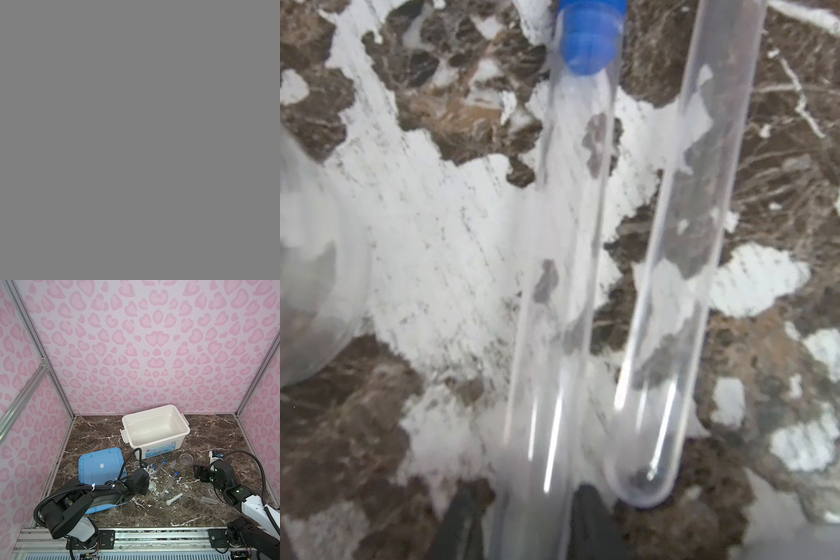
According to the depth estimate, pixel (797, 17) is 5 in from the camera.
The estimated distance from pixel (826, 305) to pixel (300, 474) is 5 in.
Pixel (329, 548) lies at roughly 4 in from the camera.
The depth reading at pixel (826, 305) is 5 in.
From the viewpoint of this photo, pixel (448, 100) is 4 in away.
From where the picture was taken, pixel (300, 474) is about 4 in away.
